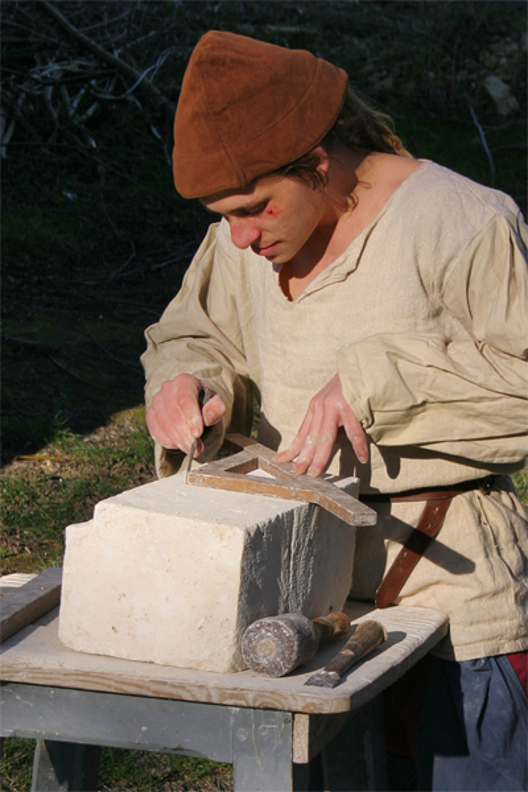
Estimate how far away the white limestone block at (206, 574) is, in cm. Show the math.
Opposite edges: (64, 553), (350, 590)
True size ≈ 38.3 cm
Size in the image = √((350 − 64)² + (590 − 553)²) = 288 px
Focal length ≈ 2060 px
Distance from the camera = focal length × true size / size in the image = 2060 × 38.3 / 288 = 274.0 cm
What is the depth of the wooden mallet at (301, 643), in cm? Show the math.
Opposite edges: (241, 649), (349, 630)
True size ≈ 14.2 cm
Size in the image = √((349 − 241)² + (649 − 630)²) = 110 px
Distance from the camera = focal length × true size / size in the image = 2060 × 14.2 / 110 = 265.9 cm
